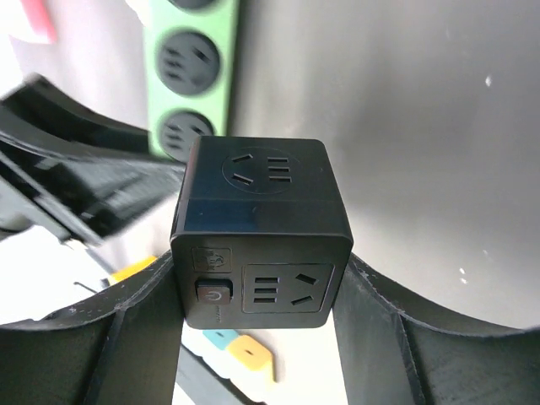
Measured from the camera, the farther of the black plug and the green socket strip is the green socket strip.
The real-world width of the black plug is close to six centimetres.
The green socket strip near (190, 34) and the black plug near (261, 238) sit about thirteen centimetres from each other.
